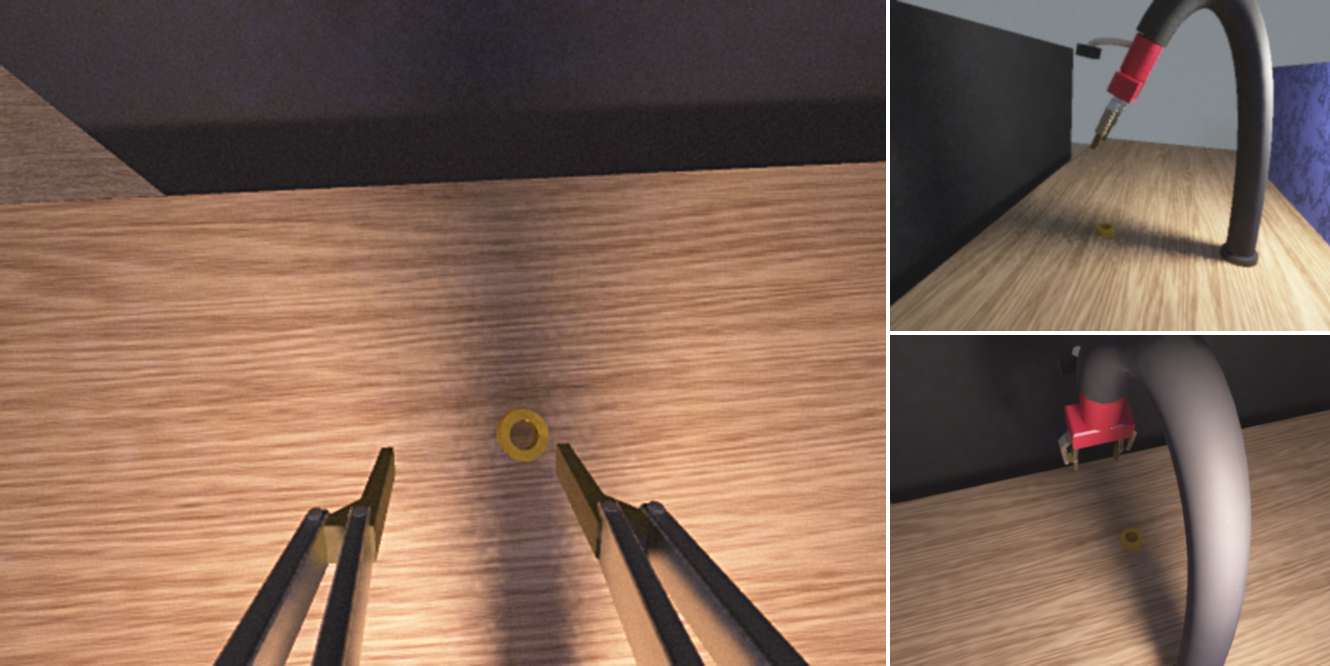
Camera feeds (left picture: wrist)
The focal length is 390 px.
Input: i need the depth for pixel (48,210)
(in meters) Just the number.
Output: 0.466
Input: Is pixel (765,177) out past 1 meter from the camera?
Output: no
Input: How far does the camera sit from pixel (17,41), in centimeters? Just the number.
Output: 47.2
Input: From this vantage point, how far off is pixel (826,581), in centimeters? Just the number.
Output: 42.2
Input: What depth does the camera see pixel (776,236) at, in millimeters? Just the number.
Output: 495
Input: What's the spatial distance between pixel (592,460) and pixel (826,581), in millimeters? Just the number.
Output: 280
